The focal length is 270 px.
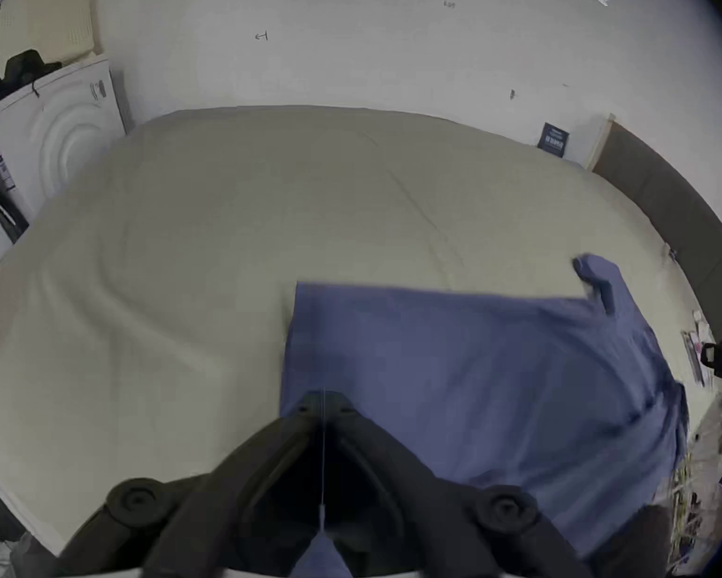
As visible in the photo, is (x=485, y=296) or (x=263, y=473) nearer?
(x=263, y=473)

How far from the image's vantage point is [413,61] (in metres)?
0.718

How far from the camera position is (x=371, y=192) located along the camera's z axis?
1.302 ft

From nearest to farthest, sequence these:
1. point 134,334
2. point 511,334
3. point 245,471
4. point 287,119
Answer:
point 245,471
point 134,334
point 511,334
point 287,119

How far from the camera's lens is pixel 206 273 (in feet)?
0.847

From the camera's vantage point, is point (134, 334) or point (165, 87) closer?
point (134, 334)

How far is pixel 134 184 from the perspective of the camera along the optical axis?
0.356 meters

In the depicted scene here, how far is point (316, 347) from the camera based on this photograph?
226mm

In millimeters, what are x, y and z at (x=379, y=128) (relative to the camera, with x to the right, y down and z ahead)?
(60, -432, 638)

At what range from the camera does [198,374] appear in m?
0.194

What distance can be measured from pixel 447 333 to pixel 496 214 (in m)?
0.282

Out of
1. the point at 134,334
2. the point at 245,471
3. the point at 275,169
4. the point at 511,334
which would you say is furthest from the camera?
the point at 275,169

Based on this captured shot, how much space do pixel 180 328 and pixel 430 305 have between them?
0.826 feet

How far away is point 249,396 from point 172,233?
0.812ft

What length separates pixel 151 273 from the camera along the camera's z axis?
0.805 feet

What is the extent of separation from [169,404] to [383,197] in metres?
0.378

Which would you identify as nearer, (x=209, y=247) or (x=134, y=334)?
(x=134, y=334)

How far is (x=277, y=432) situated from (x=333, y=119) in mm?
795

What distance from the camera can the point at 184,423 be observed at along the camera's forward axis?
16.7 centimetres

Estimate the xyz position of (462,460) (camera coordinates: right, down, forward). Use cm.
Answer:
(8.9, 14.3, 18.7)

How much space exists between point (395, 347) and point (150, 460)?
0.782 ft

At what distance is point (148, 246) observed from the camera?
0.269 m

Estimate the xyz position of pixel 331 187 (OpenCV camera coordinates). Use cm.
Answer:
(-4.3, -15.7, 39.2)
